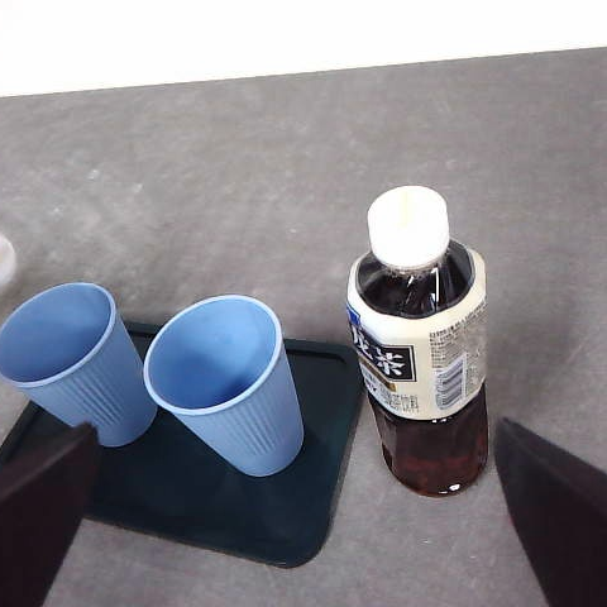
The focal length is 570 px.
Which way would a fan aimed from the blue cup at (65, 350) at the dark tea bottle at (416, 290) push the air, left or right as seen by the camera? right
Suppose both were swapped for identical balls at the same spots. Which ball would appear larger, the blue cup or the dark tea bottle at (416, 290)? the dark tea bottle
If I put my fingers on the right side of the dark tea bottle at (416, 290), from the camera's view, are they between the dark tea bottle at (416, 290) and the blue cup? no
